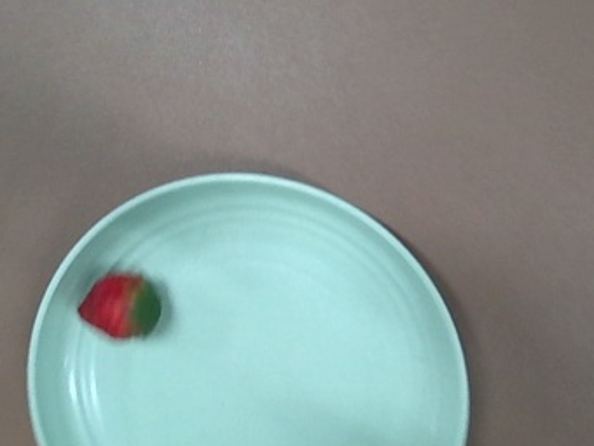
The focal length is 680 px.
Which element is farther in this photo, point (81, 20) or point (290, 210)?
point (81, 20)

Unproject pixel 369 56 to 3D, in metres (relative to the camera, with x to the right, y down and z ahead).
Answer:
(0.032, -0.072, 0.303)

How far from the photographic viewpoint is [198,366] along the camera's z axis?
320 mm

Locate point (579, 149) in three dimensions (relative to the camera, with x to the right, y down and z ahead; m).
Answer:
(0.122, -0.031, 0.292)

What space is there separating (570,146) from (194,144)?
0.547 feet

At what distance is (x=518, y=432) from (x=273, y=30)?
0.21 metres

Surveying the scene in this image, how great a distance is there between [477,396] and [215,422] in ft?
0.41

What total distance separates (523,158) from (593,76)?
0.04 meters

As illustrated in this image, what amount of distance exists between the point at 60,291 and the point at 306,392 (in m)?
0.12

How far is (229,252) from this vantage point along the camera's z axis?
1.026ft

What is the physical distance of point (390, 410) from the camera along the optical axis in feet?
1.00

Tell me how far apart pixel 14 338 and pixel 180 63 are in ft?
0.52

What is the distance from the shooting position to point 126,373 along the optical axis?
32.5cm

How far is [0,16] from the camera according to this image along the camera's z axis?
12.86 inches

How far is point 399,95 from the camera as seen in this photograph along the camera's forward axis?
30.2 centimetres

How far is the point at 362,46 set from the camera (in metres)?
0.30

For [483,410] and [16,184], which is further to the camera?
[16,184]

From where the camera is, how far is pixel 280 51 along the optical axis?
0.31 meters

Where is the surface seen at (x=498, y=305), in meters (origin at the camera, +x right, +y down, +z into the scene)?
(0.091, 0.037, 0.301)

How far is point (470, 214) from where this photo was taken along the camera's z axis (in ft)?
0.99

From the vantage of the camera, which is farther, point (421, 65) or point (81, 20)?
point (81, 20)
